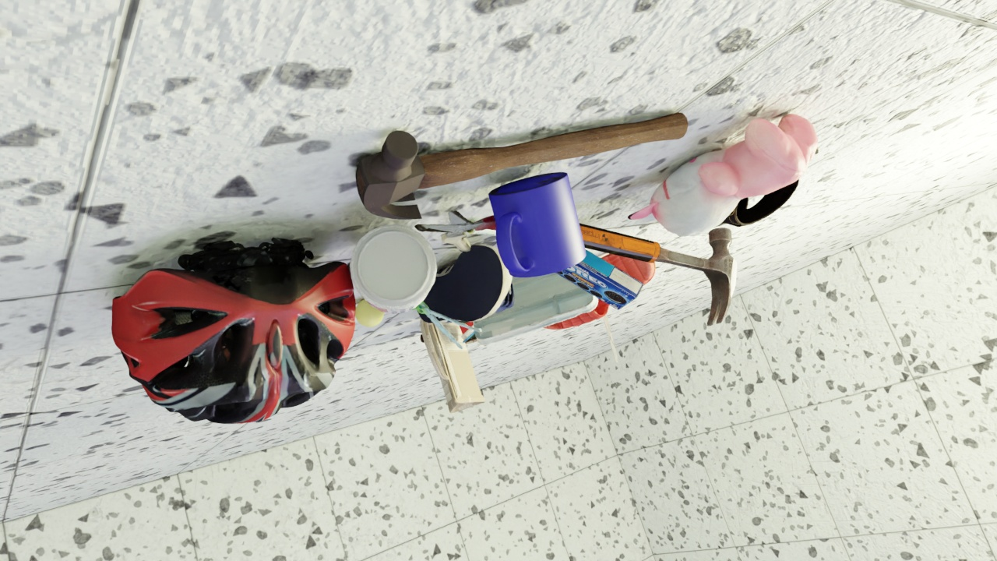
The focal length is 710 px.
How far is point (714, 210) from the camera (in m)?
0.967
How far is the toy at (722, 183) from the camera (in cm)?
84.7
